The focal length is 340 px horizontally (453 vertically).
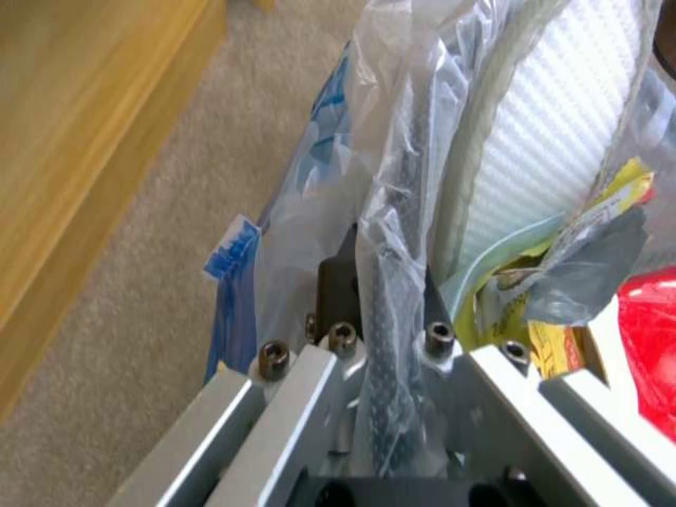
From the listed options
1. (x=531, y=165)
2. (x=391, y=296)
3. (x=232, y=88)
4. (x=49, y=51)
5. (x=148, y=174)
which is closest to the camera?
(x=391, y=296)

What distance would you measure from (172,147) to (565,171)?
0.508 m

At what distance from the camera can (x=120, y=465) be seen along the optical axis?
383mm

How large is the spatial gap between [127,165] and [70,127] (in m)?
0.063

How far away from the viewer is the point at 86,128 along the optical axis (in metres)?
0.387

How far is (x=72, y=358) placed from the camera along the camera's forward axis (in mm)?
399

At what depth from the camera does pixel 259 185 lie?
0.529 metres

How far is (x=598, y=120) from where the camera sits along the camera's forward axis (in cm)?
12.8

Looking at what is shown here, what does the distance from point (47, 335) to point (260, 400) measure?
0.434 metres

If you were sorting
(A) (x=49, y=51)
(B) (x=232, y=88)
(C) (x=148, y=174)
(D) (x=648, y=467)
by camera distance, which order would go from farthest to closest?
(B) (x=232, y=88), (C) (x=148, y=174), (A) (x=49, y=51), (D) (x=648, y=467)

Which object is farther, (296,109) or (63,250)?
(296,109)

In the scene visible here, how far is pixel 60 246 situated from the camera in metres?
0.357

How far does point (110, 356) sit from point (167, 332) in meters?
0.066

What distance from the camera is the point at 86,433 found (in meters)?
0.383

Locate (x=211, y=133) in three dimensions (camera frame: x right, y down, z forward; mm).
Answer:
(-194, -143, 530)

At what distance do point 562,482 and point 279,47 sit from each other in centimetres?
65.2

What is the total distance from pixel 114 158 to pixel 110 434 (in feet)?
0.787

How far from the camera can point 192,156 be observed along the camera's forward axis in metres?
0.511

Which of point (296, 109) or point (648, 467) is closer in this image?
point (648, 467)

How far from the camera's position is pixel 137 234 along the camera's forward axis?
458 millimetres

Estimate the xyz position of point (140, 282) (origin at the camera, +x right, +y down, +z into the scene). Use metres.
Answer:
(-0.255, 0.025, 0.442)

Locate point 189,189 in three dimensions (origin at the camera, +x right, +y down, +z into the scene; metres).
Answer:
(-0.213, -0.072, 0.495)

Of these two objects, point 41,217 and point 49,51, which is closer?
point 41,217
